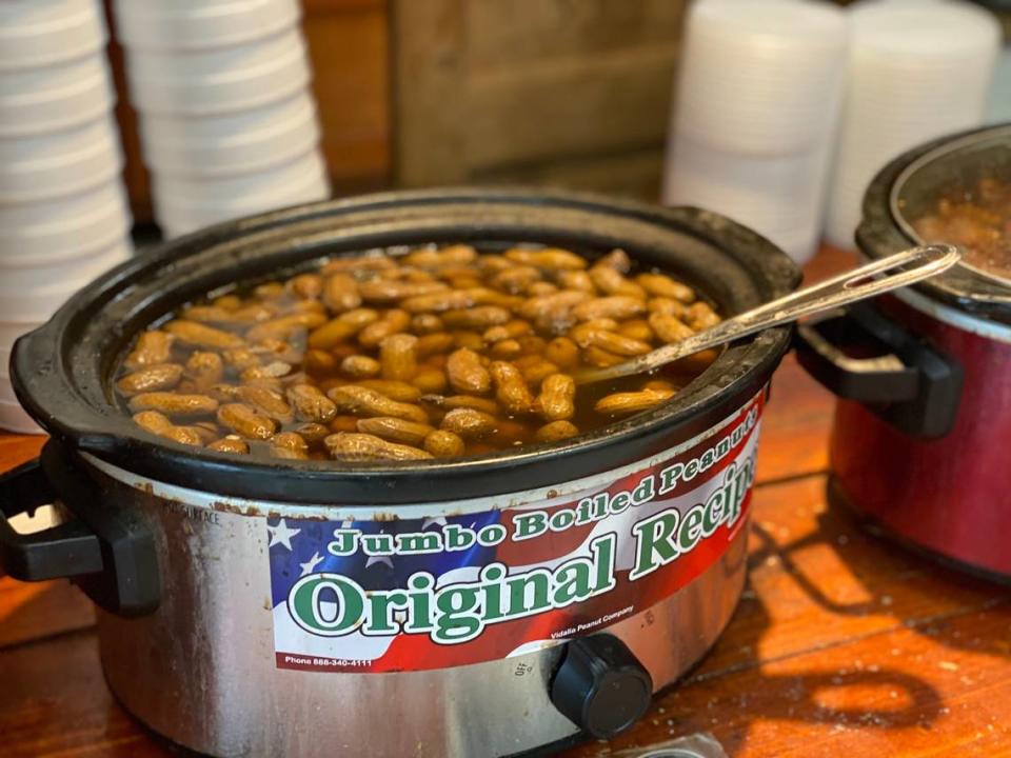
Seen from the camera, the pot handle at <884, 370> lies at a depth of one thousand sixty-two millimetres.
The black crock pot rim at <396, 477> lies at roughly eight hundred eighty-seven millimetres from the camera.
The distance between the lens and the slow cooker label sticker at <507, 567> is nine hundred twenty-eight millimetres.
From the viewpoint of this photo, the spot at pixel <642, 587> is nine hundred seventy-eight millimetres away.
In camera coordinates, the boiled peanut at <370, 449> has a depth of nine hundred fifty-six millimetres.
